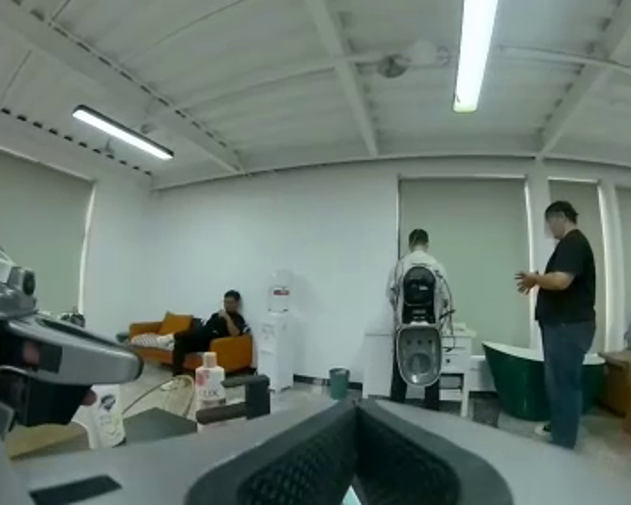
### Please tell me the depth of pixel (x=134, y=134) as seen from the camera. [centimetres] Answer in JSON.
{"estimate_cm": 246.5}

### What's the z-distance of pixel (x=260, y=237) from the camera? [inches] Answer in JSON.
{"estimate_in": 142.0}

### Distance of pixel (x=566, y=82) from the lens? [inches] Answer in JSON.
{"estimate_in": 57.1}

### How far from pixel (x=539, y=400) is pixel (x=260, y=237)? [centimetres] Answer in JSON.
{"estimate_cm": 360.8}

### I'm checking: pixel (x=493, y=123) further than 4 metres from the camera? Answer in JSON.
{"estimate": false}

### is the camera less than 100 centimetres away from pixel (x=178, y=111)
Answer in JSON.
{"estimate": false}

